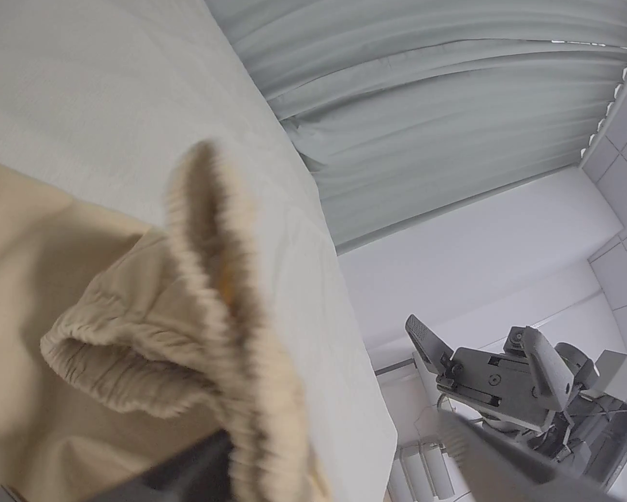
> distance camera the spot at pixel (x=363, y=79)
Use cm.
Maybe 101.0cm.
> Can you estimate how far the spot at pixel (x=290, y=242) is from the spot at pixel (x=531, y=362)? Use cm.
That's roughly 50.3cm.
> The spot at pixel (x=512, y=179) is how far from the camera? Use cm.
172.0cm, roughly.
